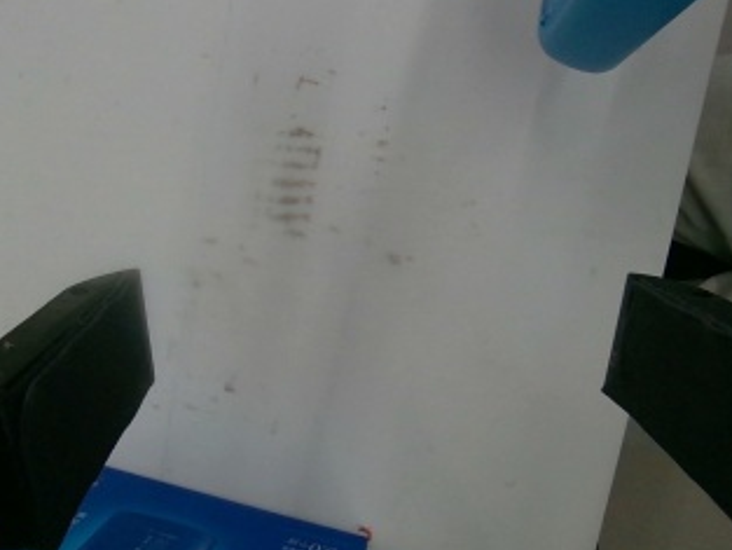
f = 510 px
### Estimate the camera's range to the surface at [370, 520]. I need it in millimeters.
Roughly 344 millimeters.

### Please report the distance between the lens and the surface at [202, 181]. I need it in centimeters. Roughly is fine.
Roughly 34 centimeters.

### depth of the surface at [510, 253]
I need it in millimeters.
Roughly 327 millimeters.

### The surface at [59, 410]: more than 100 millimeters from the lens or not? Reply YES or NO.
NO.

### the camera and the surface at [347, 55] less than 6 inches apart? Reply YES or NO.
NO.

